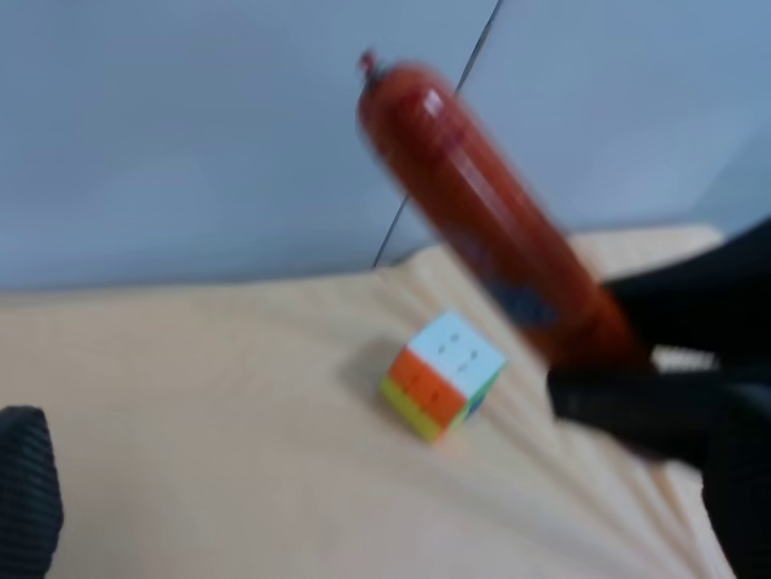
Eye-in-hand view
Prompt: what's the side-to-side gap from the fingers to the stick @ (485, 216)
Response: Right by 0.032 meters

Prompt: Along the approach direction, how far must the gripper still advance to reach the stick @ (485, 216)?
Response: ~0.103 meters

